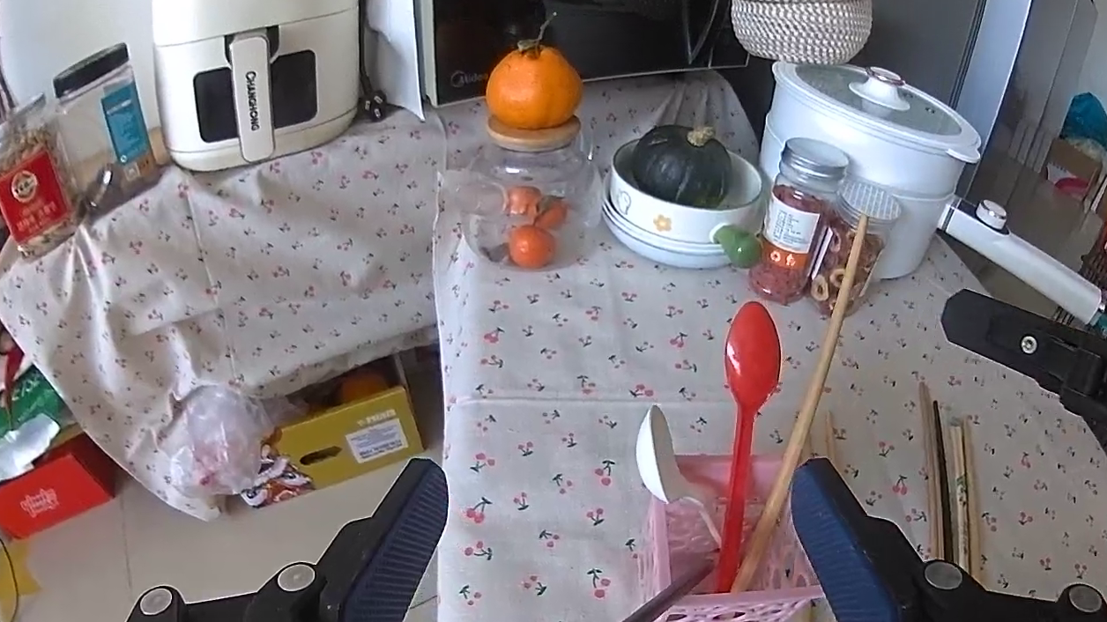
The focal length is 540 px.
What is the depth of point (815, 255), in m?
0.476
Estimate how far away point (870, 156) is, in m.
0.440
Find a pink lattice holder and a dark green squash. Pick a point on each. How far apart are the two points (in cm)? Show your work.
Pink lattice holder: pixel (705, 621), depth ≈ 22.5 cm
Dark green squash: pixel (675, 164), depth ≈ 48.7 cm
Offset across the image ≈ 28.8 cm
Depth offset = 48.7 − 22.5 = 26.2 cm
Total distance = √(offset across the image² + depth offset²) = √(28.8² + 26.2²) = 38.9 cm
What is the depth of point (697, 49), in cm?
62.9
